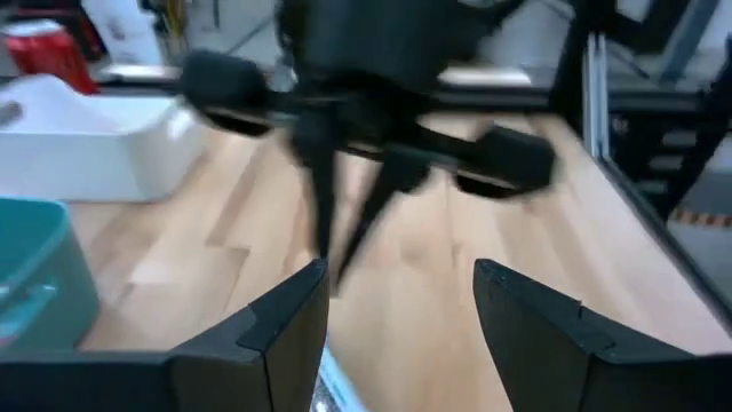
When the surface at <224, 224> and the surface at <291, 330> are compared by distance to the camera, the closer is the surface at <291, 330>.
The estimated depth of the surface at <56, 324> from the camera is 0.22 metres.
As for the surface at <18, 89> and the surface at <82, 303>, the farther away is the surface at <18, 89>.
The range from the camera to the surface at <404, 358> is 0.24 metres.
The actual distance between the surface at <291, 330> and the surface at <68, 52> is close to 0.54 metres.
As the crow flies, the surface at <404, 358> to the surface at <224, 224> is 0.21 metres.
